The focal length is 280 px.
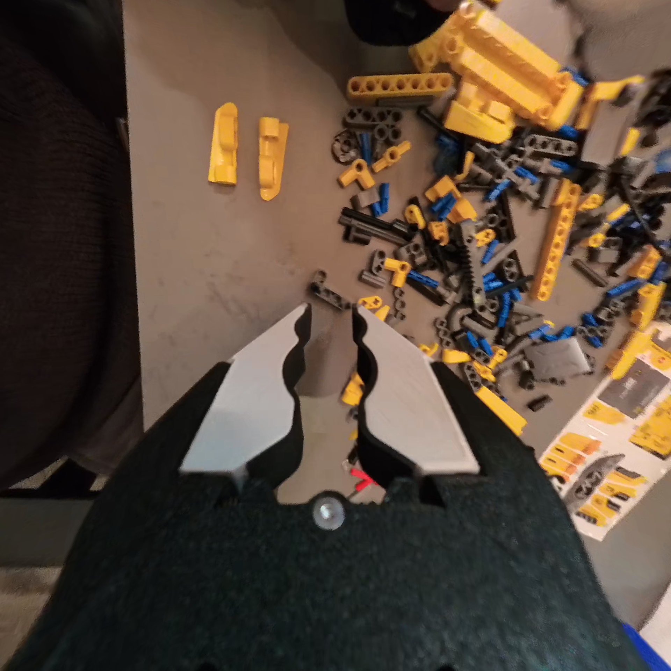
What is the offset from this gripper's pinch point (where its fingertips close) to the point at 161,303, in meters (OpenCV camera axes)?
(-0.107, -0.005, 0.021)

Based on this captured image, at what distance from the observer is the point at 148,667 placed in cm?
3.6

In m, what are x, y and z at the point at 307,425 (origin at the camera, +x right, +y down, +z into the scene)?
(-0.021, 0.067, 0.210)

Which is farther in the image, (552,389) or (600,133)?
(552,389)

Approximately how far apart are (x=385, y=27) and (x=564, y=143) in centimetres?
12.2

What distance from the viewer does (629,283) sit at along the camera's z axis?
19.7 centimetres

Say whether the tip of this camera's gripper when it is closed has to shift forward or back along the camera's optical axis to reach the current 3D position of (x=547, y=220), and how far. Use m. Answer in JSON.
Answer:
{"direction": "forward", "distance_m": 0.031}

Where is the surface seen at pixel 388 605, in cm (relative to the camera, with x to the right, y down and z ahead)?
(0.8, 4.0, 4.2)

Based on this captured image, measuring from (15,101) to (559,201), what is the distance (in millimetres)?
334

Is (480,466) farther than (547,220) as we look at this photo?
No

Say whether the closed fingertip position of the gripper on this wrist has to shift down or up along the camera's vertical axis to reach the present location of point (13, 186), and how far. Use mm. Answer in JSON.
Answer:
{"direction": "up", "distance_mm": 74}

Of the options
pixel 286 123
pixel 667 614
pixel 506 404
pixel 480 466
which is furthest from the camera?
pixel 667 614

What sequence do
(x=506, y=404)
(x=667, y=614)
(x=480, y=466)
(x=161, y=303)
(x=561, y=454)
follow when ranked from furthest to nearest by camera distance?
(x=667, y=614) → (x=561, y=454) → (x=506, y=404) → (x=161, y=303) → (x=480, y=466)

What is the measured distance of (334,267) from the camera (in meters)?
0.178

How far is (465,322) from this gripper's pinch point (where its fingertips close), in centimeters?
9.7

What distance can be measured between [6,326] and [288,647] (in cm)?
23.0

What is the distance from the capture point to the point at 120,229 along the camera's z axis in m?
0.213

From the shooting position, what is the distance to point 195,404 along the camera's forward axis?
0.079 meters

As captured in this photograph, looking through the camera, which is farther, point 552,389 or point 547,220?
point 552,389

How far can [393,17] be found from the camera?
110mm

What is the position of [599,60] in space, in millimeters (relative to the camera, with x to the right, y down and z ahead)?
(81, -84, 86)

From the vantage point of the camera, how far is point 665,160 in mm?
175

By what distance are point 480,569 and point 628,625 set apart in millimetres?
515

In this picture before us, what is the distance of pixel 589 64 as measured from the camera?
8.9cm

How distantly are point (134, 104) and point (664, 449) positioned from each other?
1.543 feet

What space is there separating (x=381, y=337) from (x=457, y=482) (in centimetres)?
5.8

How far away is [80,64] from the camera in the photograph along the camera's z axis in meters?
0.216
